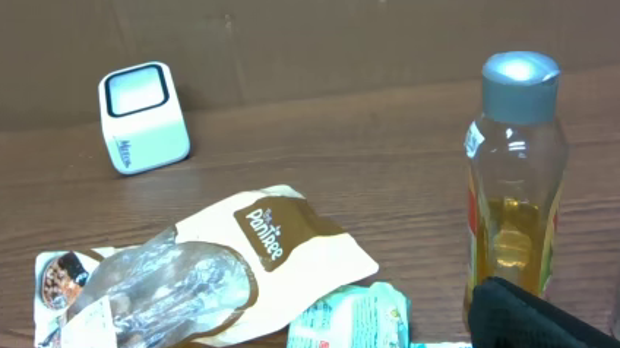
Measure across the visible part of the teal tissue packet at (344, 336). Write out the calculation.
True size ≈ 6.5 cm
Edges: (290, 336), (408, 336)
Apparent size = 408 - 290 = 118 px
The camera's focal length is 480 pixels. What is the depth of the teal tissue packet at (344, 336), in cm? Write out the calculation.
Depth = focal length · true size / apparent size = 480 · 6.5 / 118 = 26.4 cm
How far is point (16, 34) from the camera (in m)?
0.685
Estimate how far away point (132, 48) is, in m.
0.657
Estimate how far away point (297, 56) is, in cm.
61.2
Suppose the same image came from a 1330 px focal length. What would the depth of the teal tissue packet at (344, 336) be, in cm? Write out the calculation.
Depth = focal length · true size / apparent size = 1330 · 6.5 / 118 = 73.3 cm
